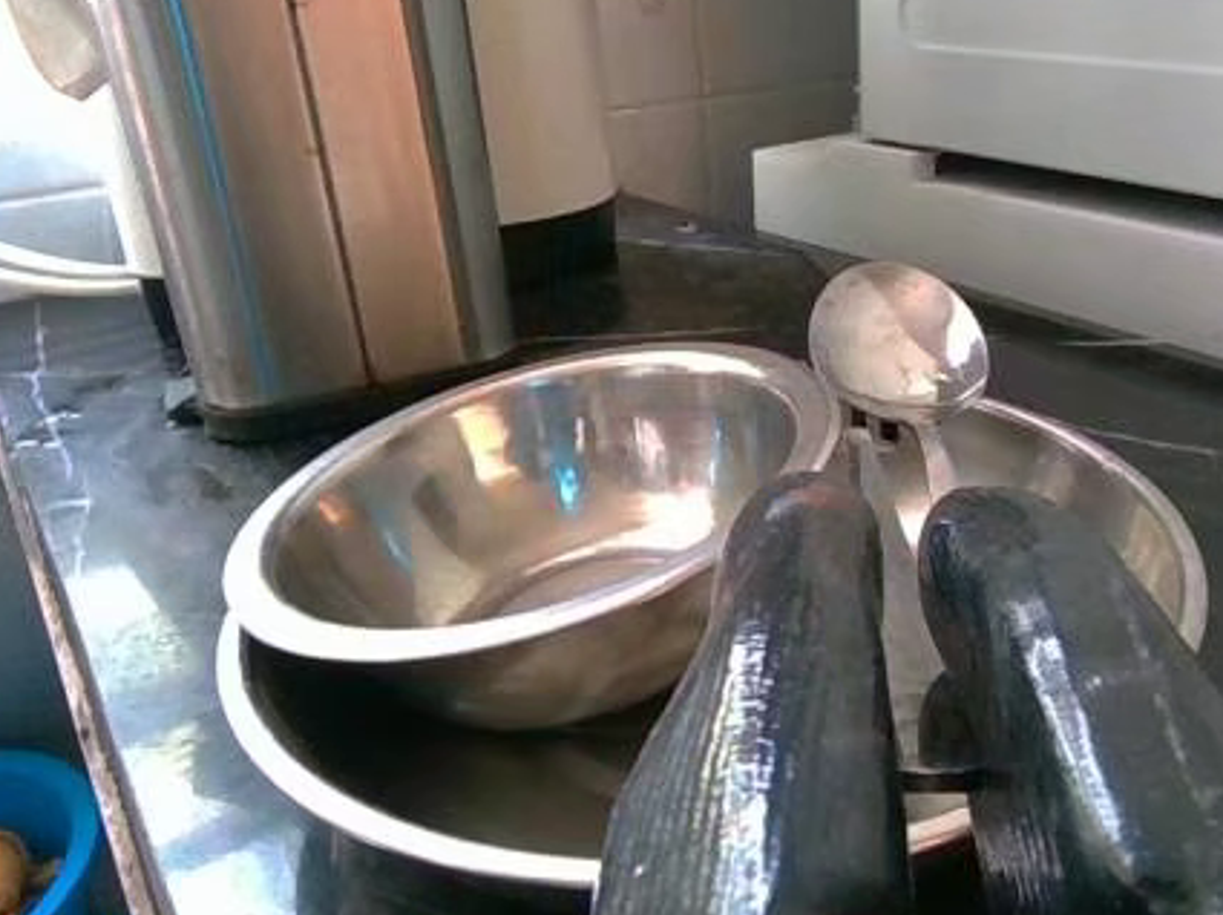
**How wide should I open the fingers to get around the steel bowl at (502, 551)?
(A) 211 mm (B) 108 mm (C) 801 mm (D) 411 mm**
(B)

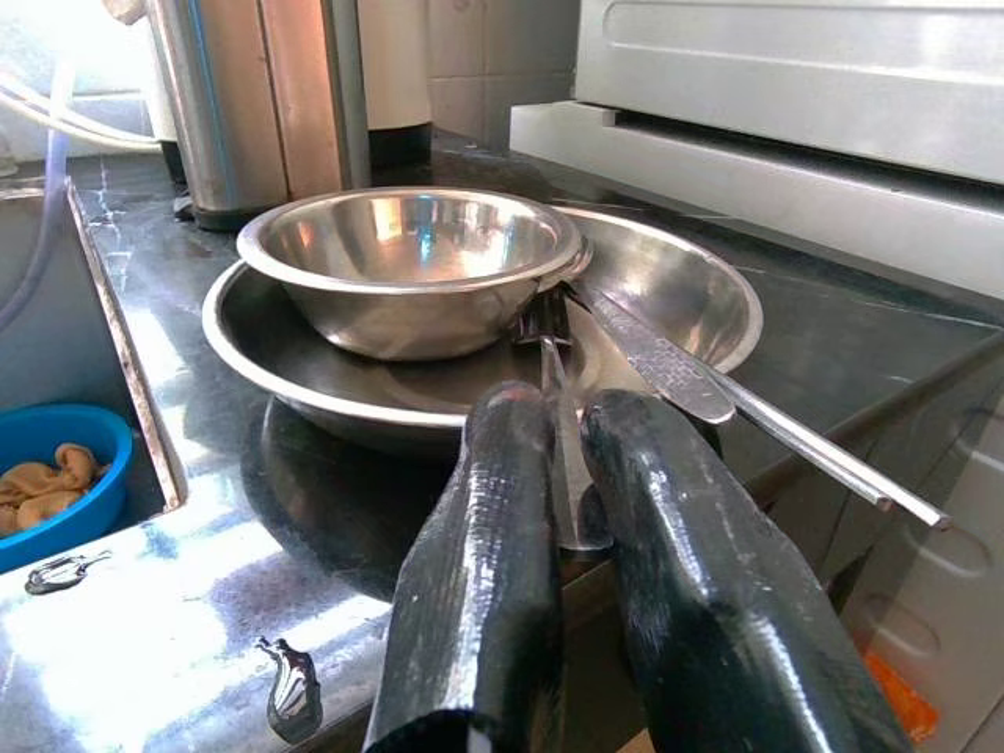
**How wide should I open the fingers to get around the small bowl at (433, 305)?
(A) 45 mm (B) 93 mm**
(B)

